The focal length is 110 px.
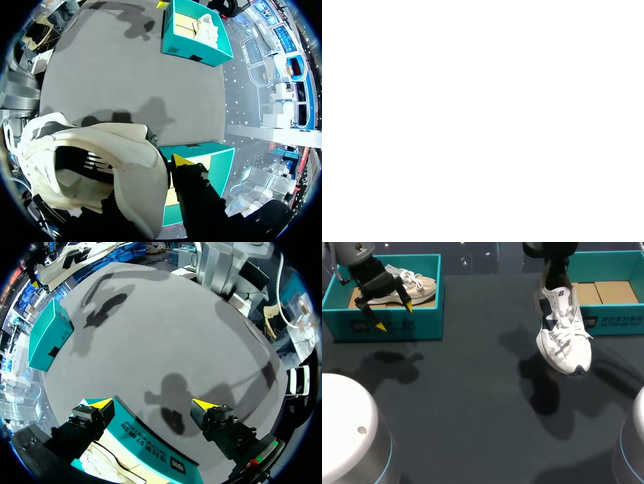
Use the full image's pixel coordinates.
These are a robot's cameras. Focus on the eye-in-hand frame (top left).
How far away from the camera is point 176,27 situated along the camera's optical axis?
1.393 ft

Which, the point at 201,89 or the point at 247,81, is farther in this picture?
the point at 247,81

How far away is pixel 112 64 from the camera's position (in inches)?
14.06

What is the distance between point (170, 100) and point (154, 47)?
0.824 feet

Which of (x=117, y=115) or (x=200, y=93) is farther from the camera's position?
(x=200, y=93)

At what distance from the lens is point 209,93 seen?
47.6 centimetres

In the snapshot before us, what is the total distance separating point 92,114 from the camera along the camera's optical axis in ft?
1.12

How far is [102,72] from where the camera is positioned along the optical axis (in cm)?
34.8

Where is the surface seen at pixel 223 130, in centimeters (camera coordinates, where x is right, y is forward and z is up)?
(32.4, 50.7, -7.8)

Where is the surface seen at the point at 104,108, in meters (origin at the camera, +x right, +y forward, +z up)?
(-0.220, 0.355, 0.028)

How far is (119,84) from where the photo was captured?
36.9 centimetres

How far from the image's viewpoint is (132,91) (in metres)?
0.38

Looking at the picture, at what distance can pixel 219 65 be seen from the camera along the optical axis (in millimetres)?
498

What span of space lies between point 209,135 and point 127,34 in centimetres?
61.6

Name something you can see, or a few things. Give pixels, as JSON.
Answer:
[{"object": "white shoe", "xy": [101, 151]}]

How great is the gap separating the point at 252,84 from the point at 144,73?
794 millimetres

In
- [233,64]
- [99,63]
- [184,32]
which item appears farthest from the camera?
[233,64]

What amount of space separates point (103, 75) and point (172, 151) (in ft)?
1.27
